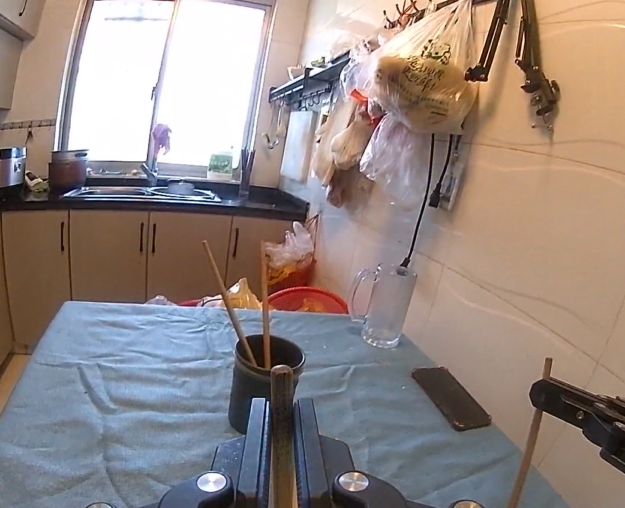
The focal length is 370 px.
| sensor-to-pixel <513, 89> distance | 0.65m. |
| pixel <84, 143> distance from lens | 1.82m. |
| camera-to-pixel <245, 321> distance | 0.69m. |
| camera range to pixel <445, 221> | 0.85m. |
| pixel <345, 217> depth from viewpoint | 1.36m. |
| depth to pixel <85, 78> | 1.72m. |
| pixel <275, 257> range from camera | 1.51m. |
